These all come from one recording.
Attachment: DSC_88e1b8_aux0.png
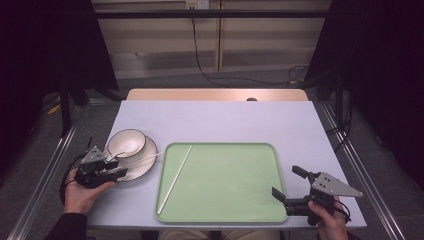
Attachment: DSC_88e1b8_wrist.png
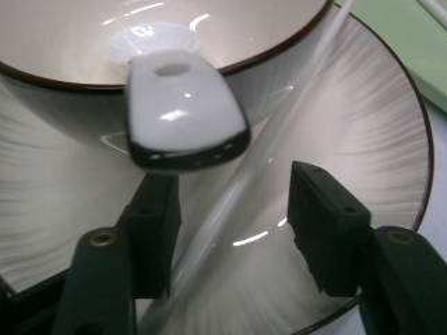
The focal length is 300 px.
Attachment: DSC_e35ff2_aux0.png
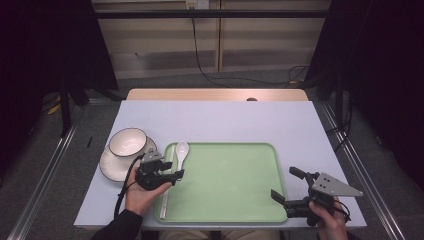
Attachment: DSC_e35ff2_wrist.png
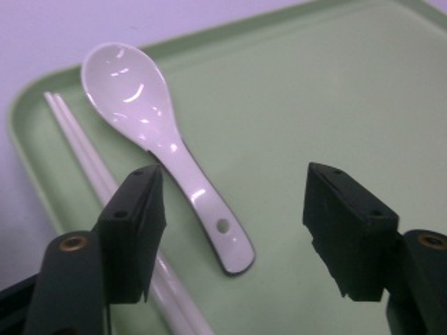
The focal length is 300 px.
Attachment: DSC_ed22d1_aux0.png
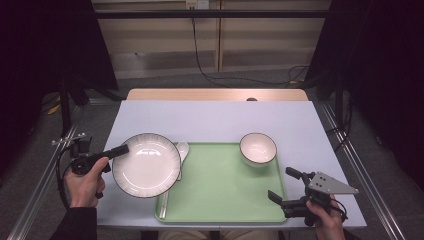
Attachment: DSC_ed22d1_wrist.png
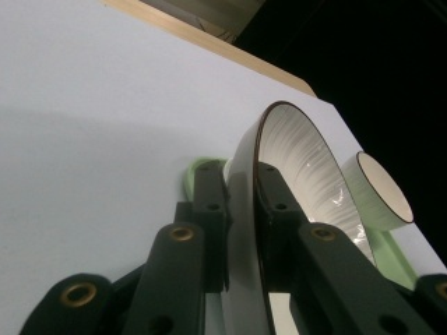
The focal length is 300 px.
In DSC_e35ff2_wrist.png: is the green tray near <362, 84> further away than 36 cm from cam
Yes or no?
no

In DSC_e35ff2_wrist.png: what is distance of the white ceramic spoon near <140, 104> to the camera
approximately 16.1 cm

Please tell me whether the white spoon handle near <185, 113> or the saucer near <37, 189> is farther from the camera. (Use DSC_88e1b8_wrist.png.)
the saucer

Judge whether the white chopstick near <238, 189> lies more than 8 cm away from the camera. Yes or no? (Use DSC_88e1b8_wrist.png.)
yes

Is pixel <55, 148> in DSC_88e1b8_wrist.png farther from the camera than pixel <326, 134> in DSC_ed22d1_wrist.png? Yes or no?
no

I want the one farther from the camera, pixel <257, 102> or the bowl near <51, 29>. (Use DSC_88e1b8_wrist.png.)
the bowl near <51, 29>

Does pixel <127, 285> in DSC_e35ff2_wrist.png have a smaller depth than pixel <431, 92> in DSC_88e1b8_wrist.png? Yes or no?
yes

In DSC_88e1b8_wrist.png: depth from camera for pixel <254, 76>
approximately 7.4 cm

